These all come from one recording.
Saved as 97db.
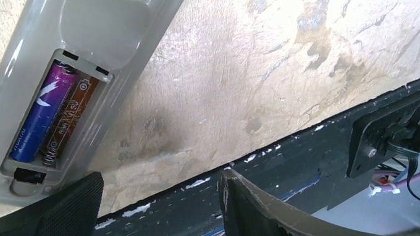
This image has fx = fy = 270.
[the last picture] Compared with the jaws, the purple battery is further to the left in the image.
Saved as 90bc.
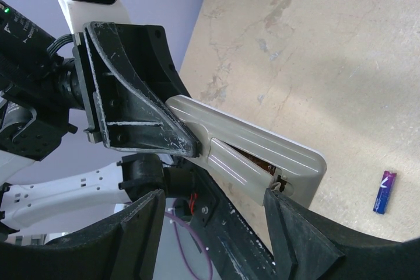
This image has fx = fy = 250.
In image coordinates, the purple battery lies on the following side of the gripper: right.
